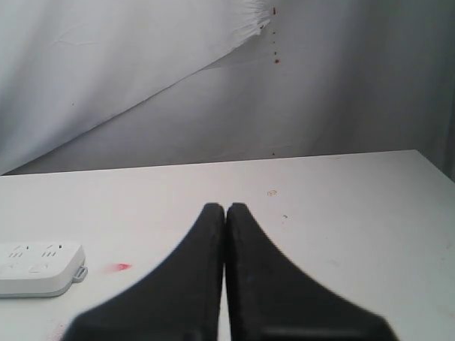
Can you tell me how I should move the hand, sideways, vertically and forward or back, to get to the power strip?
left by 211 mm / down by 200 mm / forward by 240 mm
